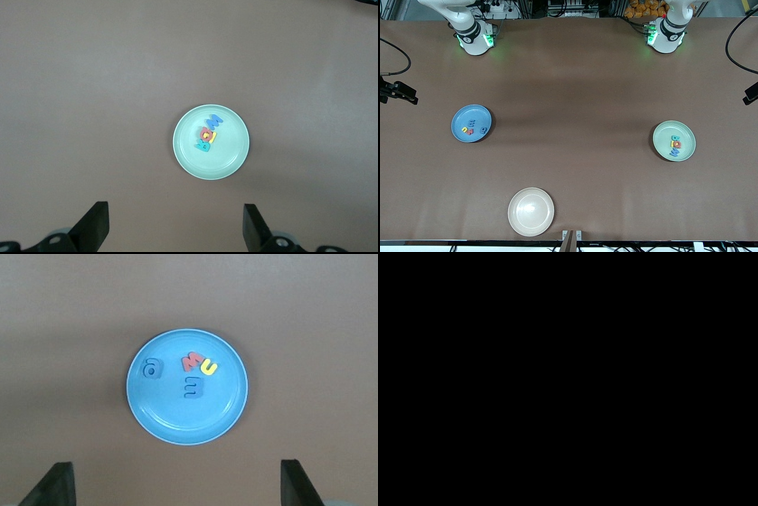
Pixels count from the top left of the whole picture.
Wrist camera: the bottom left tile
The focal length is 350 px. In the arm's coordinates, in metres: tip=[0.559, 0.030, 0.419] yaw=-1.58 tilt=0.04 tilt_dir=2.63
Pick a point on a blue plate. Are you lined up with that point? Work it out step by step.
Blue plate: pixel (209, 409)
Spot straight below the gripper: (196, 338)
Offset right in the picture ≈ 0.018 m
Offset up in the picture ≈ -0.125 m
Picture right, in the arm's axes = (cos(yaw), sin(yaw)) = (cos(-1.58), sin(-1.58)) = (-0.009, -1.000)
Picture up, in the arm's axes = (-sin(yaw), cos(yaw)) = (1.000, -0.009)
Move = offset right × picture right + offset up × picture up = 0.018 × (-0.009, -1.000) + (-0.125) × (1.000, -0.009) = (-0.125, -0.017) m
Target = tip + move = (0.559, 0.030) + (-0.125, -0.017) = (0.434, 0.013) m
Distance to move = √((-0.125)² + (-0.017)²) = 0.126 m
Lined up (within 0.02 m)? 0.126 ≥ 0.02, so no
